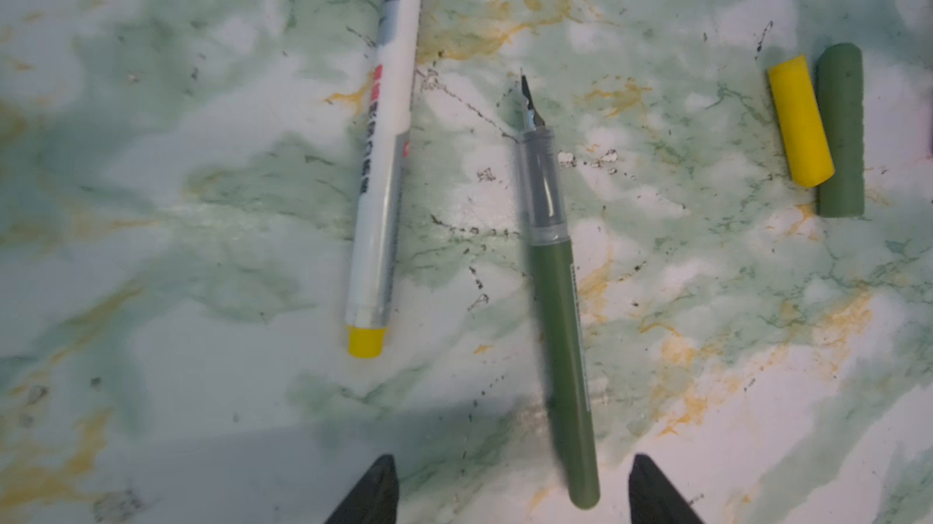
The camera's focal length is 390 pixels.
**Question:** If the yellow cap at (789, 78) slid sideways at a constant speed, which way, right or left, would get it out of the photo later?
1: right
2: left
**Answer:** 2

**Question:** To slip past the yellow cap at (789, 78) without contact, should the gripper travel along the left or right part of the frame?
1: left
2: right
**Answer:** 1

